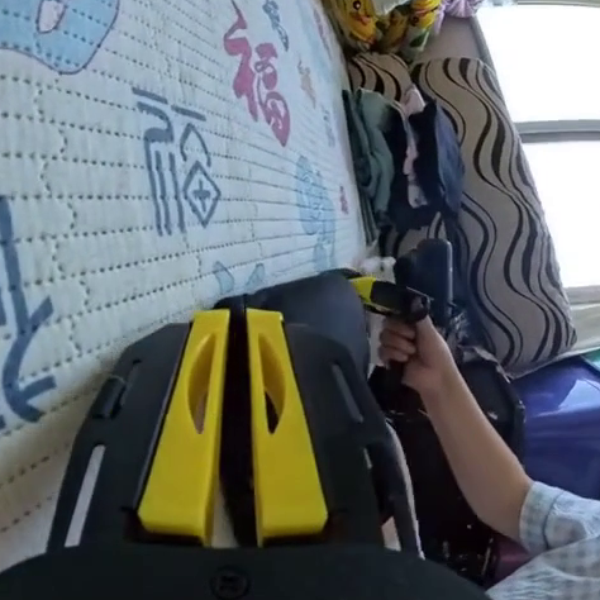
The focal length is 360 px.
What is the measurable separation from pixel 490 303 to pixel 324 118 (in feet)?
2.722

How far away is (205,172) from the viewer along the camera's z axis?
7.22 inches

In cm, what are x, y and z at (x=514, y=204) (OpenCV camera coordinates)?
(67.6, -29.0, 99.5)

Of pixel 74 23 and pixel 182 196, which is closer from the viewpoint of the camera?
pixel 74 23

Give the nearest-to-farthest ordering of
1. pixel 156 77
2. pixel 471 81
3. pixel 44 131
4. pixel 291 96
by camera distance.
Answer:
pixel 44 131, pixel 156 77, pixel 291 96, pixel 471 81

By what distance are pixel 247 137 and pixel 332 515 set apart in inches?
9.25

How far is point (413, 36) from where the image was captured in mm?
1000

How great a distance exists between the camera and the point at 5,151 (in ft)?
0.251

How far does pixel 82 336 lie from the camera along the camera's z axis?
10.4 centimetres

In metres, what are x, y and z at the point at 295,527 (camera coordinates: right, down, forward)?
(0.001, 0.043, 0.061)

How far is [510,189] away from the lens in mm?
994

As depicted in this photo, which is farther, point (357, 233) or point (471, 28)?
point (471, 28)

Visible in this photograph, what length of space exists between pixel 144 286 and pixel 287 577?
0.392 ft

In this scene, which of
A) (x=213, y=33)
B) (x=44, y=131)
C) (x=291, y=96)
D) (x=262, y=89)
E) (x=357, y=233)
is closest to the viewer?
(x=44, y=131)

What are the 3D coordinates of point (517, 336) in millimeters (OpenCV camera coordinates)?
(682, 108, 1014)

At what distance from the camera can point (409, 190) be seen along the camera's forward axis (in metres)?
0.797

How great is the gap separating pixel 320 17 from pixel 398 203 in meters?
0.484

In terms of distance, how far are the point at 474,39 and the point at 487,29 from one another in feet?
1.030

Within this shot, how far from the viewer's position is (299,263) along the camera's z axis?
0.320m

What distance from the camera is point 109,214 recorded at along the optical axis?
4.65 inches

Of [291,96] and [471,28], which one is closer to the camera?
[291,96]

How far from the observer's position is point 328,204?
0.441m

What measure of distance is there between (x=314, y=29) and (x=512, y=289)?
35.20 inches
